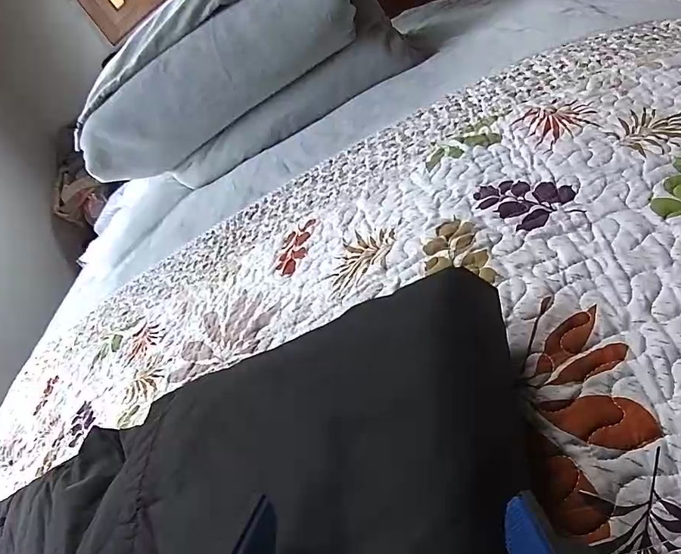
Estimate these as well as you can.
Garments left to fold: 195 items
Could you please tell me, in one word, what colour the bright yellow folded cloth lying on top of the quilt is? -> Black
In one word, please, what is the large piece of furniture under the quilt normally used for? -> Sleeping
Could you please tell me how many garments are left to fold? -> There are 195 items left to fold.
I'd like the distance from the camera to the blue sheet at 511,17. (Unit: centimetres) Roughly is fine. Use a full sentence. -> From the lens, the blue sheet at 511,17 is about 85 cm away.
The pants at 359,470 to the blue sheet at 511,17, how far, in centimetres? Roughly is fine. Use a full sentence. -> The Euclidean distance from the pants at 359,470 to the blue sheet at 511,17 measures 100 cm.
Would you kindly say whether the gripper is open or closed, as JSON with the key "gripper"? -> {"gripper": "open"}
